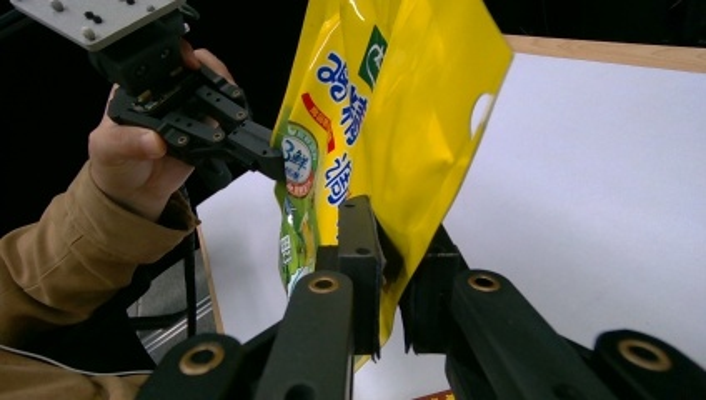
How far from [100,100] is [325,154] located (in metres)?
0.902

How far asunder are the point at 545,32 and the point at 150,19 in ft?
5.186

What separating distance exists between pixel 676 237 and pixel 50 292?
549mm

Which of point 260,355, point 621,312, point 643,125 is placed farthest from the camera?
point 643,125

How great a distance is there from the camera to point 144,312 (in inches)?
60.39

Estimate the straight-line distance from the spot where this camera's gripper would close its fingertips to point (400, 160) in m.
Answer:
0.034

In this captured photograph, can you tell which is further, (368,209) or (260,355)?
(368,209)

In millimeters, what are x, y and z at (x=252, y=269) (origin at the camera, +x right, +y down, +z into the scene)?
(-109, 74, 395)

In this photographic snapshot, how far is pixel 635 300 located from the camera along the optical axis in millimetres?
223

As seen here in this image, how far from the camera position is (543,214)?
29.6 centimetres

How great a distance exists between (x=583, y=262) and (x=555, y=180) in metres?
0.089

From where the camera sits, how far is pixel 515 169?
0.346 m

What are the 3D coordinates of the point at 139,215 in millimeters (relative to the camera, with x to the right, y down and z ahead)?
(-192, 13, 324)

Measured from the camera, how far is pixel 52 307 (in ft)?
1.280

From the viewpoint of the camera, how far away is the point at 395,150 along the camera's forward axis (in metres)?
0.085

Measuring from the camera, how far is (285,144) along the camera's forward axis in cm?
19.8

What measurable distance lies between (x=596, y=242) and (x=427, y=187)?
0.246 metres

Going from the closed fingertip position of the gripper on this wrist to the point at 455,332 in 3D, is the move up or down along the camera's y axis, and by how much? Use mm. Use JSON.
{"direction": "down", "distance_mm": 18}

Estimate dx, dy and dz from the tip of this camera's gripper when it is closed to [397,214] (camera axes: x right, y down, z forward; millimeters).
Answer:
(2, -5, -25)

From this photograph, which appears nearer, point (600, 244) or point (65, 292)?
point (600, 244)

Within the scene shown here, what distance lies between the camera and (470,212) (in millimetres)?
330

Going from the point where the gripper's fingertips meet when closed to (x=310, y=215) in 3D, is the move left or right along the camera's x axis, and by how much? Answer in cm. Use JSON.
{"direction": "left", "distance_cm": 3.0}

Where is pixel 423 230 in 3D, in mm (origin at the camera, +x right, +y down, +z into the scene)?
(16, 6, 79)

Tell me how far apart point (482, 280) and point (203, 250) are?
1.465 feet

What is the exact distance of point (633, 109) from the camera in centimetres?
34.1

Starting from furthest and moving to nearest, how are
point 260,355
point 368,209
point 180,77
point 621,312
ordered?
point 180,77 → point 621,312 → point 368,209 → point 260,355
